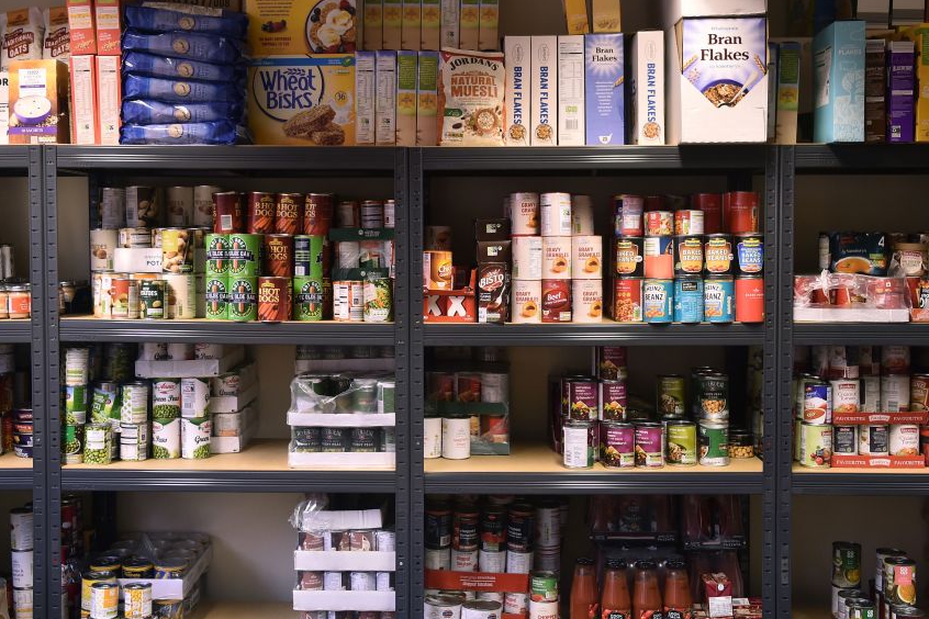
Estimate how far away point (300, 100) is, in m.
3.031
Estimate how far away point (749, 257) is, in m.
2.838
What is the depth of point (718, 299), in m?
2.861
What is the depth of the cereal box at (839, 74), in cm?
279.9
